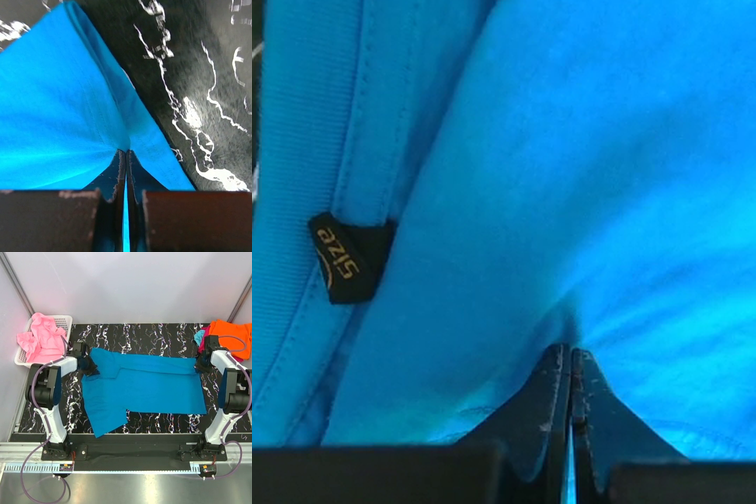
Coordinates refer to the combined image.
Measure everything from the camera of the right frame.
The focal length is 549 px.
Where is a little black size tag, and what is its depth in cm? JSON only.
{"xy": [352, 257], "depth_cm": 10.6}
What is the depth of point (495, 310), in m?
0.128
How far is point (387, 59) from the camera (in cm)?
9.6
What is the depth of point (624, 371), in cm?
15.9
